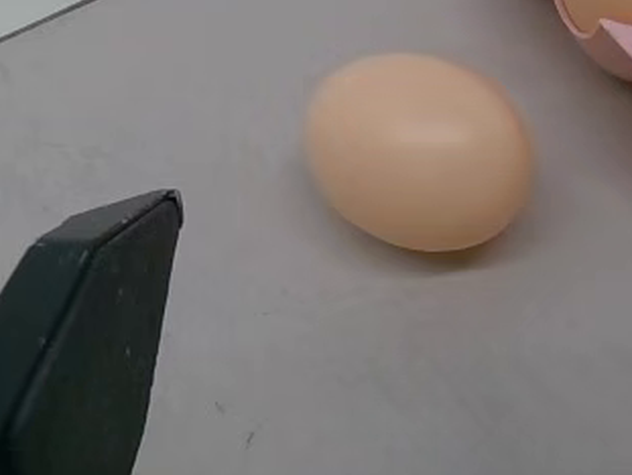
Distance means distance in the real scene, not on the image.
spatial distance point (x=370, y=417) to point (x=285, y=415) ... 0.6 inches.
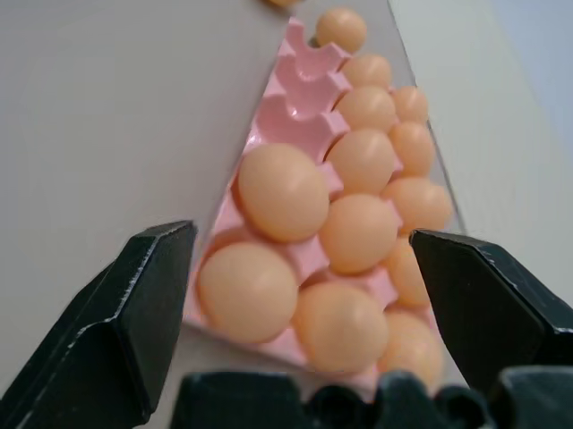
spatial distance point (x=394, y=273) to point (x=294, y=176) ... 3.1 inches.
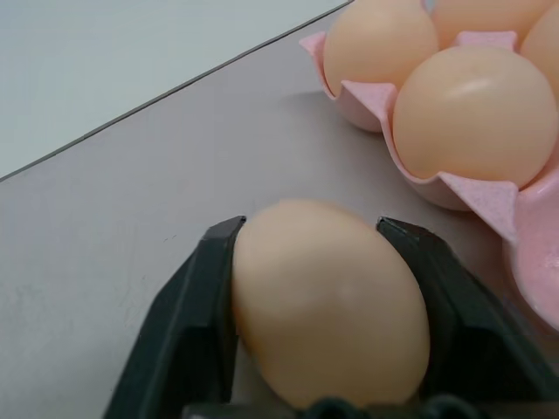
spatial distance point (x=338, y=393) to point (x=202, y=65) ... 6.2 inches.
